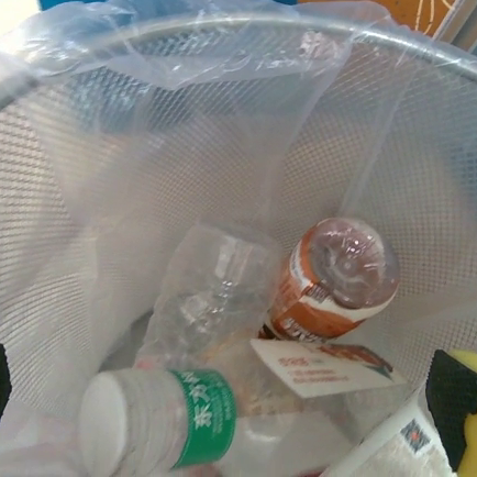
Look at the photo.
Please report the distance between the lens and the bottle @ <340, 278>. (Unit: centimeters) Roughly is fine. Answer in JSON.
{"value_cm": 23}

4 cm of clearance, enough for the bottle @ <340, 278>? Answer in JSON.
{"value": false}

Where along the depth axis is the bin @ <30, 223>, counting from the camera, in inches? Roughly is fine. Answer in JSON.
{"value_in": 7}

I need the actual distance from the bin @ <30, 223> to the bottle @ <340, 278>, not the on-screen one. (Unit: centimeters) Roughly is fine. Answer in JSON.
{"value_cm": 16}

